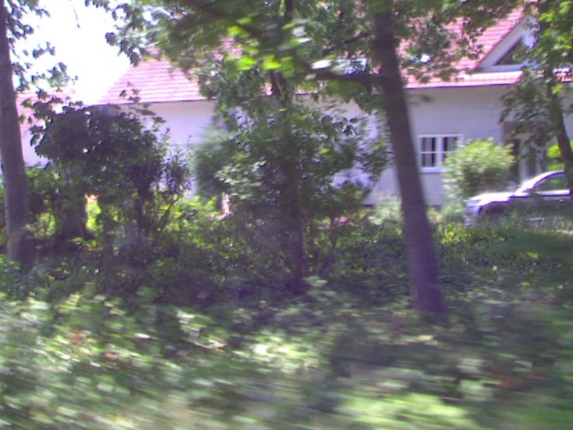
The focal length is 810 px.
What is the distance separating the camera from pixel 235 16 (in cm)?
561

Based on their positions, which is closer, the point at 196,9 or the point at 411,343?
the point at 196,9

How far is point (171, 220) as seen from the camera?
46.4 ft

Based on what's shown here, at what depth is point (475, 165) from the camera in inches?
935

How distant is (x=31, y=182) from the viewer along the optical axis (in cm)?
1233

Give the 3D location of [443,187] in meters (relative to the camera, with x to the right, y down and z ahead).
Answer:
(5.03, -0.85, 26.85)

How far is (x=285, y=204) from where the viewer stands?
31.1ft

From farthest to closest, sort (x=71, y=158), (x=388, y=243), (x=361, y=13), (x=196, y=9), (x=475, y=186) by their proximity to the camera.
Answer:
(x=475, y=186) > (x=388, y=243) > (x=71, y=158) > (x=361, y=13) > (x=196, y=9)

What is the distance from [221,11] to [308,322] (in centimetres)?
263

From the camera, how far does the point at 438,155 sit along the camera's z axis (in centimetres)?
2699

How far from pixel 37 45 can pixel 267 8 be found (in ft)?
26.4

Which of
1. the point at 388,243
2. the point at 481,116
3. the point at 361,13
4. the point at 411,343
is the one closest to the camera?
the point at 411,343

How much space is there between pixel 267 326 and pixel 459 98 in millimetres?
21148

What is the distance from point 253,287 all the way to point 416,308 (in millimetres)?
2076

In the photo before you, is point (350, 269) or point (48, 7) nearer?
point (48, 7)

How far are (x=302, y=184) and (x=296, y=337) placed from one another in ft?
7.18

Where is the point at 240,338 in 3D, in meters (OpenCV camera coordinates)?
(-0.37, 0.94, 6.46)

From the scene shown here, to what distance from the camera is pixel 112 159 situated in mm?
8640

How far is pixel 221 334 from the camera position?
5.47 metres

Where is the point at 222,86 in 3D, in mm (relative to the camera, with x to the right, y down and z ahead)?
(-1341, -2567, 16621)

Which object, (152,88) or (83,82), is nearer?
(83,82)

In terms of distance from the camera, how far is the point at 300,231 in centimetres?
930

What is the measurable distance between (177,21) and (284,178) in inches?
139
